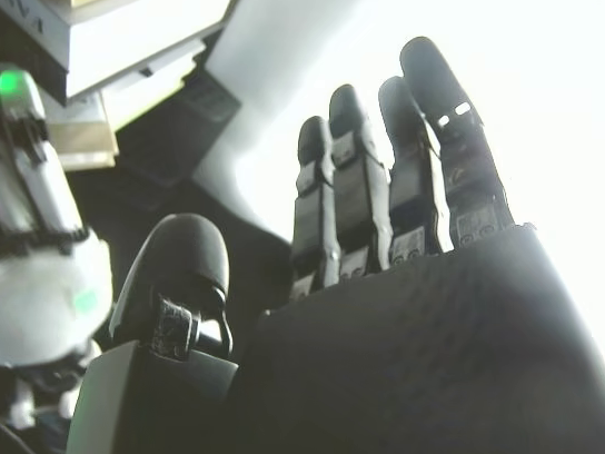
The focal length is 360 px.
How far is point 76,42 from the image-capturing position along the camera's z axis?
0.219 metres

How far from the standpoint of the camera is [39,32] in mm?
222

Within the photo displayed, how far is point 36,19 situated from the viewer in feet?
0.705

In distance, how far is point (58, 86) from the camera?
249mm
